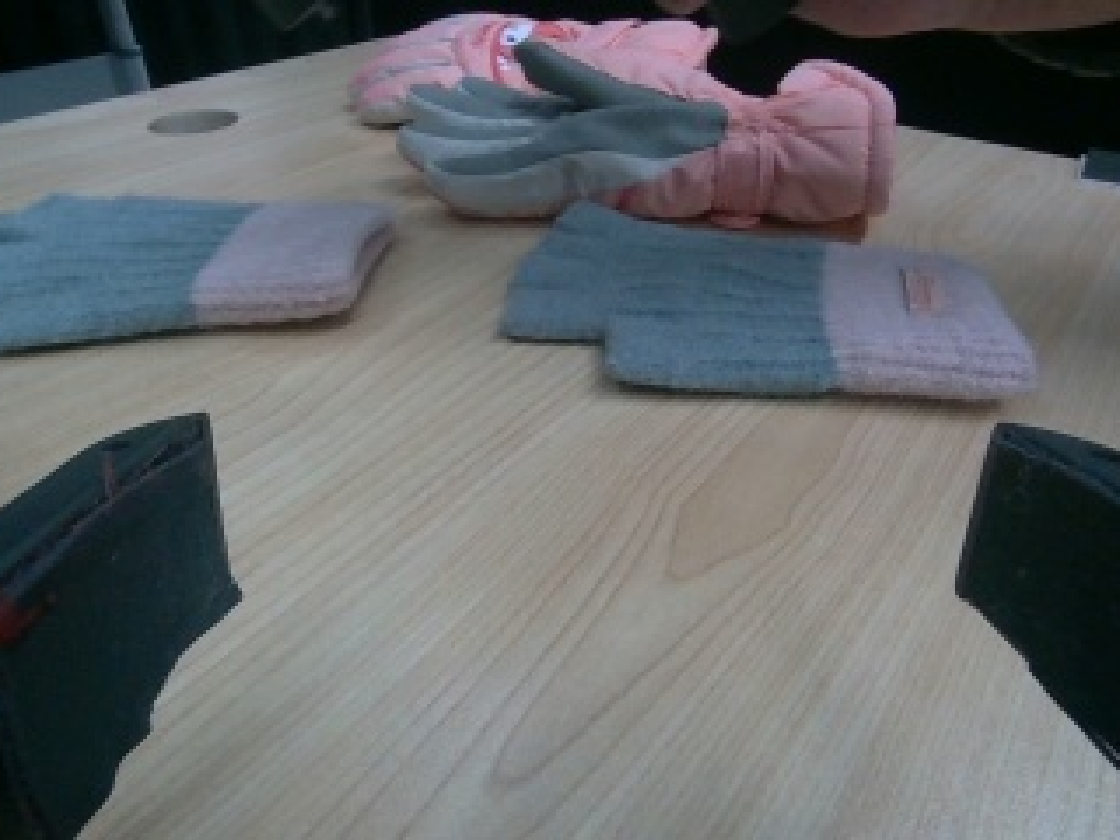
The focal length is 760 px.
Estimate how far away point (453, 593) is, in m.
0.163
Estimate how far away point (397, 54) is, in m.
0.430
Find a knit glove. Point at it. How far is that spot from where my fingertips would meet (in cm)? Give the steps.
Where the fingertips would meet: pixel (586, 471), depth ≈ 11.4 cm
Knit glove: pixel (684, 152), depth ≈ 30.2 cm
Ahead = object depth − fingertip depth = 30.2 − 11.4 = 18.8 cm
Right of the fingertips ≈ 5.5 cm
Down from the fingertips ≈ -11.4 cm
Total distance = √(ahead² + right² + down²) = √(18.8² + 5.5² + (-11.4)²) = 22.7 cm
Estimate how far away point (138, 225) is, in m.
0.291
